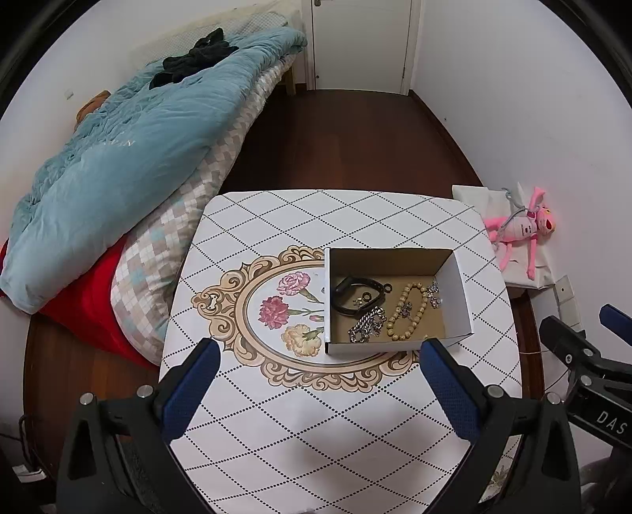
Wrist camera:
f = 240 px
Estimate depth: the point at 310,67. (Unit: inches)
60.0 inches
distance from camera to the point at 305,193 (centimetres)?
44.0 centimetres
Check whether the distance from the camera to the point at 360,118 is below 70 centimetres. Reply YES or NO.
NO
